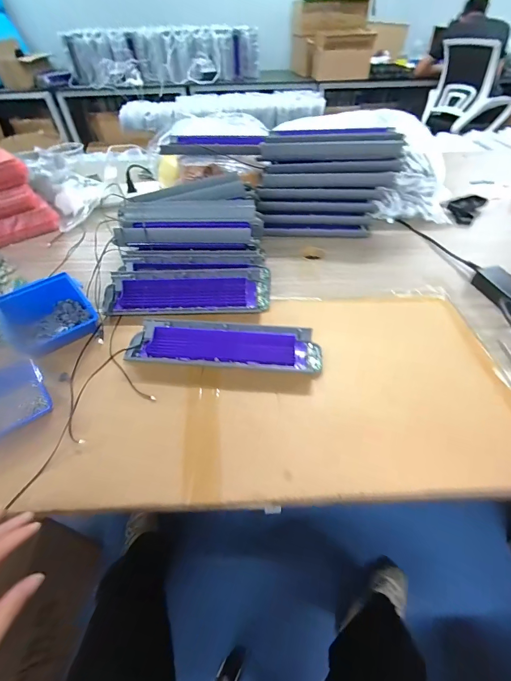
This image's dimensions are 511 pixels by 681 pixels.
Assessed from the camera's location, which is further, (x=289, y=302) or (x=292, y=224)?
(x=292, y=224)

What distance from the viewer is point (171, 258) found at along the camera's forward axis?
0.592 m

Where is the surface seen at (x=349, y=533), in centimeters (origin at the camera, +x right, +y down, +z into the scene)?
(35.8, 73.3, 116.7)

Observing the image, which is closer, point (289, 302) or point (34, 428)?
point (34, 428)

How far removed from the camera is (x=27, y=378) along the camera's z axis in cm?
40.3

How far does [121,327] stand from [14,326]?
0.525ft

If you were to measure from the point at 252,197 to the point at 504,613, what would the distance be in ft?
4.290

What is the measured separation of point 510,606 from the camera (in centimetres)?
86.8

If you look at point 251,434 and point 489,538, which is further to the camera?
point 489,538

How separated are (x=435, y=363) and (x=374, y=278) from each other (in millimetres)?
219

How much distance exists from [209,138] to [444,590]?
4.867 ft

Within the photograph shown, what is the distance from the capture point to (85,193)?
0.853 meters

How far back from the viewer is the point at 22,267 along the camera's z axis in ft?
2.171

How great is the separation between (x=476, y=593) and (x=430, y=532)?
0.181m

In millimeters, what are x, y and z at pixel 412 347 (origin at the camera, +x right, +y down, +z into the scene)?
(254, 12, 497)

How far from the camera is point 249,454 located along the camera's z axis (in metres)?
0.371

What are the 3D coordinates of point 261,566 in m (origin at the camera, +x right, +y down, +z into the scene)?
(0.016, 0.630, 0.858)

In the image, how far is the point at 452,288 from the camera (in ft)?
1.966

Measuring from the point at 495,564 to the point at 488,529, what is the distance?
89 mm

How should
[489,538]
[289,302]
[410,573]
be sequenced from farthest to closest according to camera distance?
[410,573]
[489,538]
[289,302]

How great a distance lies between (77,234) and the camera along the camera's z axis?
0.770 m

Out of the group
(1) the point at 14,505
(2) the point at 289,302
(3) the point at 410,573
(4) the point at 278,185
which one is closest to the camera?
(1) the point at 14,505

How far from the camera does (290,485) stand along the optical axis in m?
0.345
